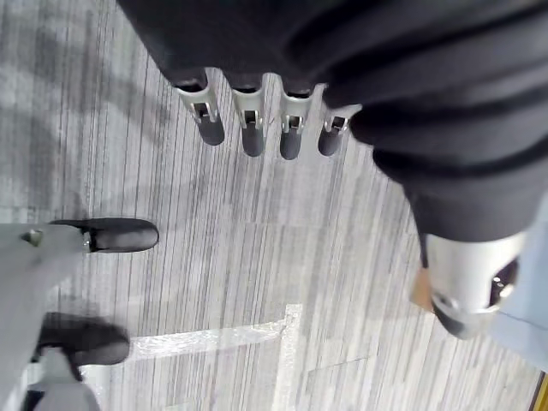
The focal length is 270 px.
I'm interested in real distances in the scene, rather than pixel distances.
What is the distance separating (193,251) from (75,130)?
308 millimetres

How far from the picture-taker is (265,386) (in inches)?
28.56

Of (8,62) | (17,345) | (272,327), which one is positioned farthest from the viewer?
(272,327)

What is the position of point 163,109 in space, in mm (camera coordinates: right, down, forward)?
(-228, -218, 523)

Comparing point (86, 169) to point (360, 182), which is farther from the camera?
point (360, 182)

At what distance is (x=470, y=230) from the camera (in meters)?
0.07

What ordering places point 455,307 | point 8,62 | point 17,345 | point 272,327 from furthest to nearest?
1. point 272,327
2. point 8,62
3. point 17,345
4. point 455,307

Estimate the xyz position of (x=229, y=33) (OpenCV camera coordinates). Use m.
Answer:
(-0.012, -0.044, 0.063)

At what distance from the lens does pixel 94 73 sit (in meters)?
0.48

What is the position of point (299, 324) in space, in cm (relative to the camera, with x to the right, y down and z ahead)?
(5.3, 28.4, 73.8)

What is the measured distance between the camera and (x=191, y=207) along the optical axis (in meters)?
0.57

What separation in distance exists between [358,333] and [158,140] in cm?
76.0

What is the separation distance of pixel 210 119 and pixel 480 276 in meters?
0.14

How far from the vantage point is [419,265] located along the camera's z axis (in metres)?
0.89

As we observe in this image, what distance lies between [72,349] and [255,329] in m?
0.38

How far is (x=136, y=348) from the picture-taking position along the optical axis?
1.898ft

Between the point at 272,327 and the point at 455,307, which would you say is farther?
the point at 272,327

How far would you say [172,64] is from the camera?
86 mm

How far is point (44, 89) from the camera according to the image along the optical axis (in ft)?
1.49

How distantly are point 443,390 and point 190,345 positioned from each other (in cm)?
102.5

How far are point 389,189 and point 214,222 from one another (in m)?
0.51

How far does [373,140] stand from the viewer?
0.07 meters
